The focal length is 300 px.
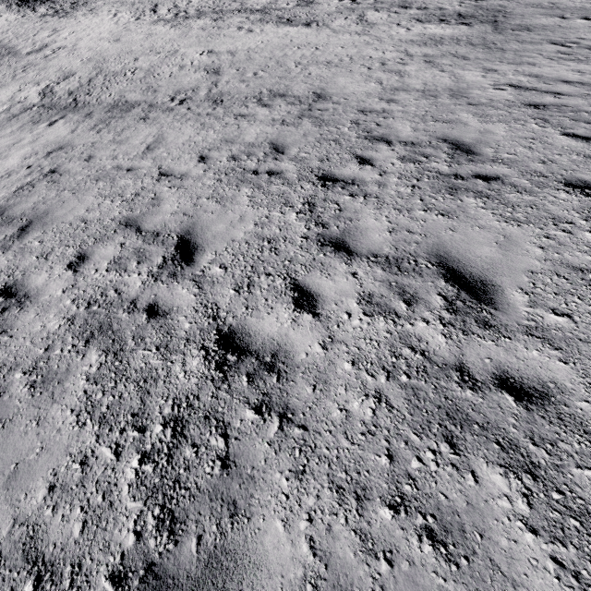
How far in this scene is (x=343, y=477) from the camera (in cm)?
229

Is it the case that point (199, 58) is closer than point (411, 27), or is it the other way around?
point (411, 27)

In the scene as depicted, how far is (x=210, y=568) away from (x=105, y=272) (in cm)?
428

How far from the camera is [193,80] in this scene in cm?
1381

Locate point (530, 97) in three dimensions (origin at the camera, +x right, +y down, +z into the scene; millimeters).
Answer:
(6058, -5106, 7617)

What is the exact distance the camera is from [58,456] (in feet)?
8.79

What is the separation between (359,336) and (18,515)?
3.33 m

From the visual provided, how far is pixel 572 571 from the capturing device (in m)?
1.78

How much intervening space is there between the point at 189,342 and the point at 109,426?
1100mm

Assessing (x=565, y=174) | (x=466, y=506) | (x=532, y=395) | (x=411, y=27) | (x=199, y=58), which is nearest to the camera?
(x=466, y=506)

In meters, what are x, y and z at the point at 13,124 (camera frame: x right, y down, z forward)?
(-12.80, -7.77, 13.41)

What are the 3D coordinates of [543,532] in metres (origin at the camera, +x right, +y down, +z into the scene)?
(1.62, 1.54, 1.92)

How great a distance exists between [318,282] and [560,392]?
2.62m

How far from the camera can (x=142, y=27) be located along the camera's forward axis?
2538 centimetres

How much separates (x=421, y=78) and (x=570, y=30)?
7.30m

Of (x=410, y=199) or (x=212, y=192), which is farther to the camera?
(x=212, y=192)

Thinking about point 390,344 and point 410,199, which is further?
point 410,199

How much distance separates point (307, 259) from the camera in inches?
169

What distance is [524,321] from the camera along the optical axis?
3.08 metres

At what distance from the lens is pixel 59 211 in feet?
21.6

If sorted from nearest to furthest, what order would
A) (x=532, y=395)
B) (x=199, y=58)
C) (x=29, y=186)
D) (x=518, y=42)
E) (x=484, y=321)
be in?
(x=532, y=395), (x=484, y=321), (x=29, y=186), (x=518, y=42), (x=199, y=58)

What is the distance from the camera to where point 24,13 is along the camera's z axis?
40.8 metres

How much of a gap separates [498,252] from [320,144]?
502 cm
